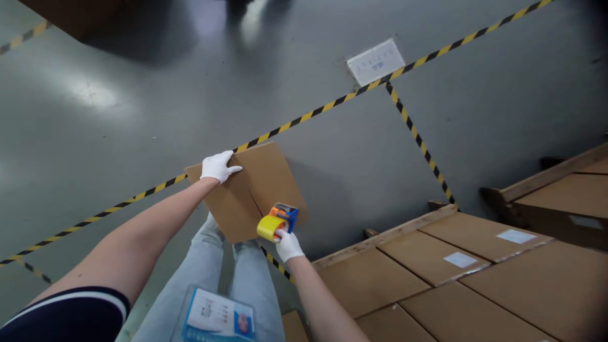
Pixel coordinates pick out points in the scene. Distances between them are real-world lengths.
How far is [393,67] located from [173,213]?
4.924 feet

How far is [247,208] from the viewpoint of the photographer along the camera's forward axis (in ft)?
1.805

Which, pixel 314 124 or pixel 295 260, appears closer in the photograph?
pixel 295 260

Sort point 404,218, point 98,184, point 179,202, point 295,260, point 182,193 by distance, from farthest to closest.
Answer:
1. point 404,218
2. point 98,184
3. point 295,260
4. point 182,193
5. point 179,202

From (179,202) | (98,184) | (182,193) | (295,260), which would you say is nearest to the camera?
(179,202)

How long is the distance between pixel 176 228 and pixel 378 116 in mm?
1348

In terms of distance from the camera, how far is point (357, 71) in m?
1.092

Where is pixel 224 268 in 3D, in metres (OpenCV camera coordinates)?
(-0.288, 0.495, 0.533)

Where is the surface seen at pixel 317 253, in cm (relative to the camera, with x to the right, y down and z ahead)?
(8.6, 80.2, 126.6)

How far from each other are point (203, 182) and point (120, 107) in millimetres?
916

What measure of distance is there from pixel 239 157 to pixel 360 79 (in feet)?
3.387

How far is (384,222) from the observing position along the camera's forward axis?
61.04 inches

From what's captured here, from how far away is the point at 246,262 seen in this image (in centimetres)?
56.1

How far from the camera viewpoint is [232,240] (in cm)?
57.6

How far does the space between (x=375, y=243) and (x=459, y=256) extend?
14.85 inches

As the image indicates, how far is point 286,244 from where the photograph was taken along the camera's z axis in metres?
0.449

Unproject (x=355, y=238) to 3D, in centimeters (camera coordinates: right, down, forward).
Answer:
(36.4, 69.0, 143.4)

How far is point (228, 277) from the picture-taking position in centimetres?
51.3

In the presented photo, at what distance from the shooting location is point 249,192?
54.1cm

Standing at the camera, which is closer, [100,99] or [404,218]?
[100,99]

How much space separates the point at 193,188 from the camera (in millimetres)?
342

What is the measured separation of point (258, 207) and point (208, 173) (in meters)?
0.250

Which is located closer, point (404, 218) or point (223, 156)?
point (223, 156)
